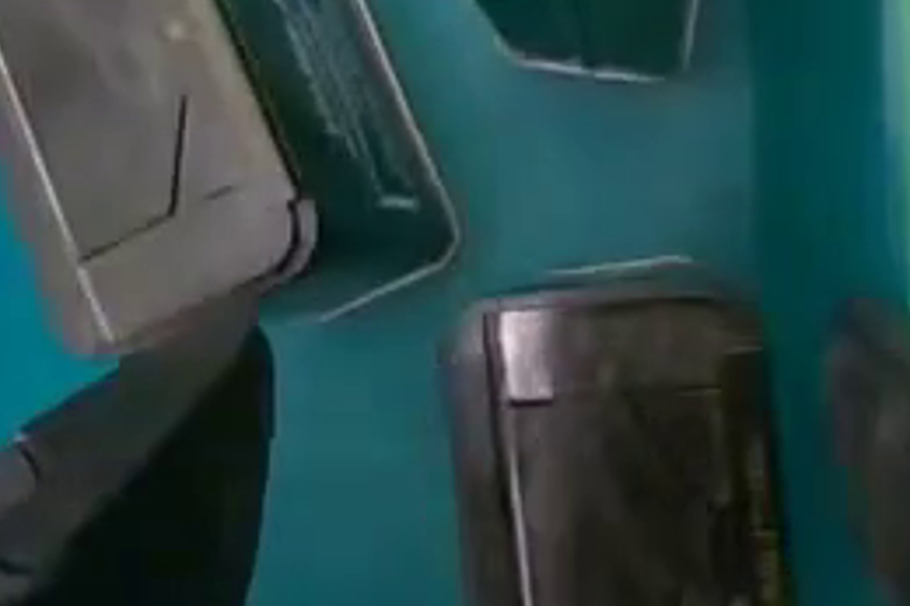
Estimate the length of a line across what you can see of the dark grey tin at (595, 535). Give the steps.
Real span ≈ 3.0 cm
Edge pixels: (462, 548), (779, 518)
Span in pixels = sqrt((779 - 462)^2 + (548 - 518)^2) = 318 px
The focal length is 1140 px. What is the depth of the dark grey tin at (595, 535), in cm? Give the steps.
Distance = focal length * real span / span in pixels = 1140 * 3.0 / 318 = 10.8 cm
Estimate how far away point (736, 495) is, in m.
0.104
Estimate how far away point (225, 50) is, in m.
0.116
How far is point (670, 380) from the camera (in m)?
0.105
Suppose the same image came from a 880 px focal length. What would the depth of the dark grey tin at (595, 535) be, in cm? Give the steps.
Distance = focal length * real span / span in pixels = 880 * 3.0 / 318 = 8.3 cm
